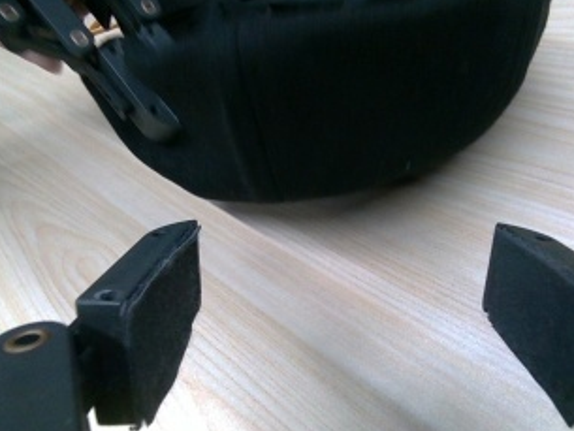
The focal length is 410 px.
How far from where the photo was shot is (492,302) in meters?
0.096

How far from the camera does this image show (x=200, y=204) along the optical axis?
225 millimetres

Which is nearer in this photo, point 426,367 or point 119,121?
point 426,367

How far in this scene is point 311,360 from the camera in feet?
0.501

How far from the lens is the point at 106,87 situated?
16.4 centimetres

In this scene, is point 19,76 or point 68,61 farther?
point 19,76

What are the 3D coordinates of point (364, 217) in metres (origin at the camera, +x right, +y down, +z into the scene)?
(0.036, 0.001, 0.187)

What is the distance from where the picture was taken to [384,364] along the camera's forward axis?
0.472 ft

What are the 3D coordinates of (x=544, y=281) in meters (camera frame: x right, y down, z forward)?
(0.050, 0.013, 0.077)

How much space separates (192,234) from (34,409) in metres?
0.048

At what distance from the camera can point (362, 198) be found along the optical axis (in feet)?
0.641

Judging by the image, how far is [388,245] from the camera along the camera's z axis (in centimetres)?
17.4

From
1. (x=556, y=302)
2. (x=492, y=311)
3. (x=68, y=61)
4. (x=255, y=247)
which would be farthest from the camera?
(x=255, y=247)

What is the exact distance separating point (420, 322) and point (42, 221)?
0.229 m

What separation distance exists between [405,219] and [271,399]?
9.3 cm

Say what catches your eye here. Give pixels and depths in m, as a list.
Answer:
- cap (328, 93): 0.128 m

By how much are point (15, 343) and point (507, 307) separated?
0.310 feet

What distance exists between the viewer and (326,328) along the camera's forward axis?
159mm
